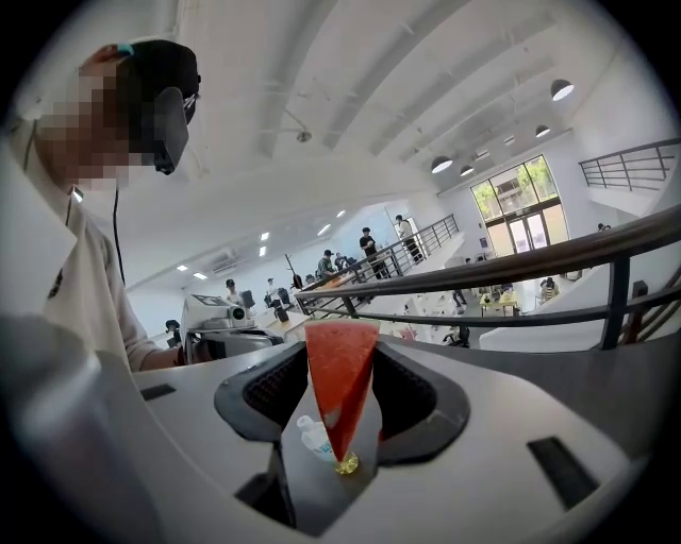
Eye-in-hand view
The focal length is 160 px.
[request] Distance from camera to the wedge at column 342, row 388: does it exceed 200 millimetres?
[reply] nope
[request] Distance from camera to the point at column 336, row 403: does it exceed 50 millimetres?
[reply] yep
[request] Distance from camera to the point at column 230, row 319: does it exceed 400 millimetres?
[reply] nope
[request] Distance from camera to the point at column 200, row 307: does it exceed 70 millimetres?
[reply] yep
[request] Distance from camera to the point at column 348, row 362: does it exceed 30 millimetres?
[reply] yep
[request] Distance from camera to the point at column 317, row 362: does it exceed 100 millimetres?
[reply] nope
